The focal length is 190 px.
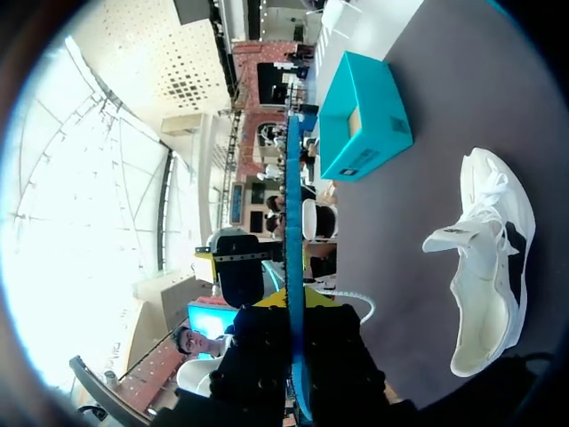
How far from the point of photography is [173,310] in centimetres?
563.1

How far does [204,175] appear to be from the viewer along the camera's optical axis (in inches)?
272.50

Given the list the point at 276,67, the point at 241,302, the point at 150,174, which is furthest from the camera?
the point at 150,174

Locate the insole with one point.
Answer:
[482,325]

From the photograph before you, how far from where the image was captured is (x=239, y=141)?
686.5cm

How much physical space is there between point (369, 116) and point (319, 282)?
84.10 inches

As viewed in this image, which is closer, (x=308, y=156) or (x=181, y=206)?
(x=308, y=156)

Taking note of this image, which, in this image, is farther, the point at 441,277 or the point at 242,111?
the point at 242,111

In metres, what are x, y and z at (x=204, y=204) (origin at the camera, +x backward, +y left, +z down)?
(-7.119, 3.861, -0.608)

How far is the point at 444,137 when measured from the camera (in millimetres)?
250

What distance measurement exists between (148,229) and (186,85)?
6.183 m

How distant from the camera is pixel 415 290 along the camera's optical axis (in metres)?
0.334

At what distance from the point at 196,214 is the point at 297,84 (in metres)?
6.566

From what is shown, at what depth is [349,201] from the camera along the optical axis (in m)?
0.757

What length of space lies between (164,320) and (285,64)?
34.322ft

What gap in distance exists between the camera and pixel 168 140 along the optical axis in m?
6.588

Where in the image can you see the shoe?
[490, 258]

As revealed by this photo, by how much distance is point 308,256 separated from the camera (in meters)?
2.447

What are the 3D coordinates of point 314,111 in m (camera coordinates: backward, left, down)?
(-4.321, -0.437, -2.803)
